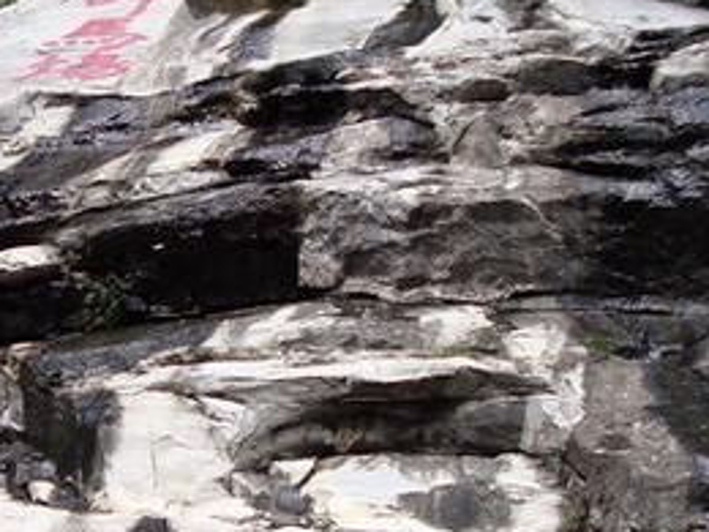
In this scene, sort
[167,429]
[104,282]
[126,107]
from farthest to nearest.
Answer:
[126,107] → [104,282] → [167,429]

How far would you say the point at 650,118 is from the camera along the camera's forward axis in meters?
6.67

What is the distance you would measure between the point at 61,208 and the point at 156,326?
0.84 meters

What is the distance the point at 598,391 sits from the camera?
559 centimetres

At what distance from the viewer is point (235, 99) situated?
24.1ft

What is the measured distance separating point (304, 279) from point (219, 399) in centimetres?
90

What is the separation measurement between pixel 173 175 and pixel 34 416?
150 centimetres

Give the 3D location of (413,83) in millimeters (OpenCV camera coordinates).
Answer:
(267, -857, 7024)

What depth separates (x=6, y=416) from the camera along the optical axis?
575cm

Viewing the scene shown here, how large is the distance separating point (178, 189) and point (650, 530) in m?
2.74

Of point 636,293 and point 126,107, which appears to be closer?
point 636,293

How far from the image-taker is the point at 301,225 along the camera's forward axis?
20.8 ft

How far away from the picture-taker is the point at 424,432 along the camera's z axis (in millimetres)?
5498

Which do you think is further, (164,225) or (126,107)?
(126,107)

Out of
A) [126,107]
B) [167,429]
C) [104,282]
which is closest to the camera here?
[167,429]

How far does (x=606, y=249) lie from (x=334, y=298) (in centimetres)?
116

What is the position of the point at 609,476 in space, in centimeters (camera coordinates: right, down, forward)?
(87, 72, 512)

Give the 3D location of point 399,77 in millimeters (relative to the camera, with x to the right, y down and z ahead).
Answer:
(204, -891, 7077)

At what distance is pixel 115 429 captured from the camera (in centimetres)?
544

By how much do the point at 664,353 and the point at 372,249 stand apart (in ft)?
4.07

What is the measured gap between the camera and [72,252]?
646 cm

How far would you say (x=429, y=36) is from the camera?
25.3ft

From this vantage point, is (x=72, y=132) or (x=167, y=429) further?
(x=72, y=132)
